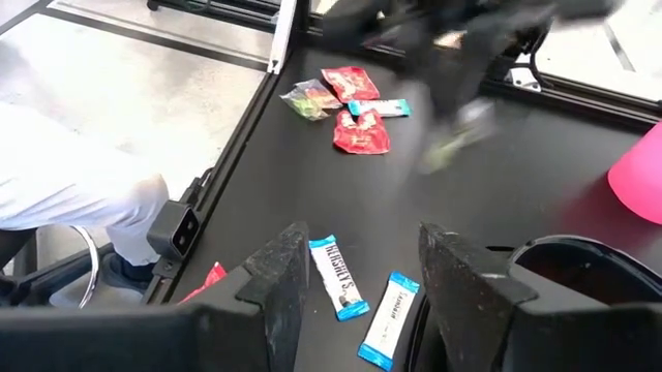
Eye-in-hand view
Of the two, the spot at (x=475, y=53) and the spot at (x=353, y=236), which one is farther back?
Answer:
The spot at (x=353, y=236)
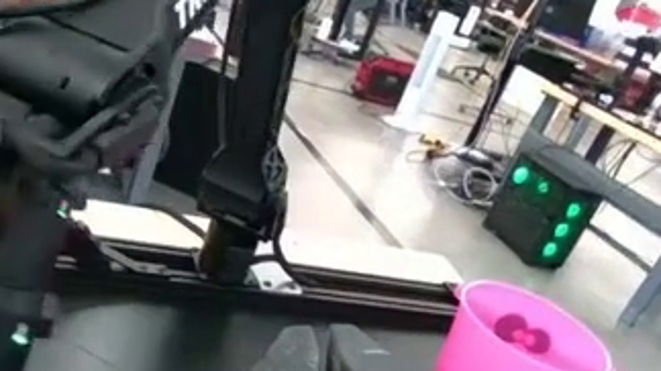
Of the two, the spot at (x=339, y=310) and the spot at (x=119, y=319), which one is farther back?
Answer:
The spot at (x=339, y=310)
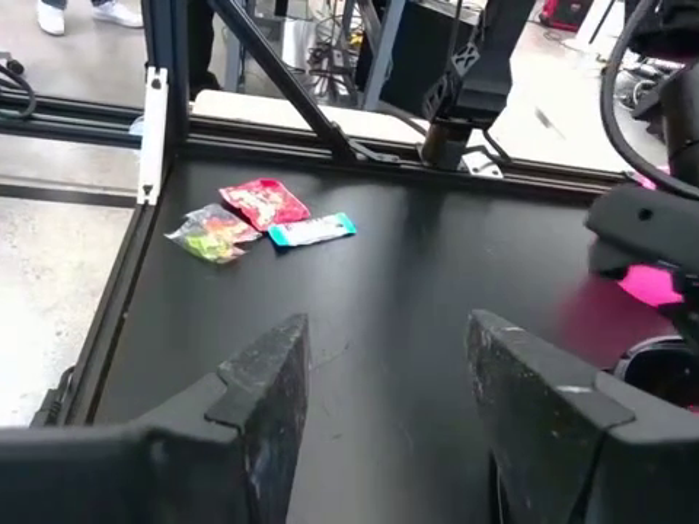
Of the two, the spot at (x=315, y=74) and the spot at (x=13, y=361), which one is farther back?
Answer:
The spot at (x=315, y=74)
